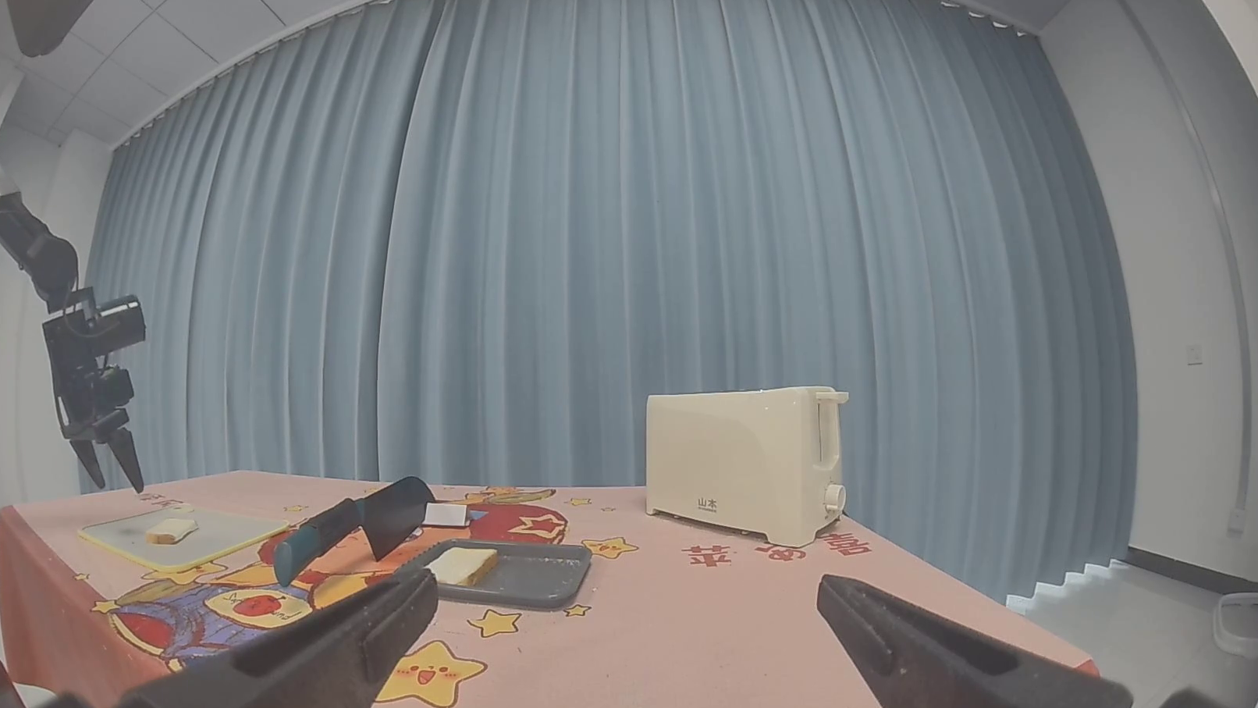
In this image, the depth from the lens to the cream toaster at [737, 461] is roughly 42 cm.
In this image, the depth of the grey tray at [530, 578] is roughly 32 cm.
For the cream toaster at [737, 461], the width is 15 cm.
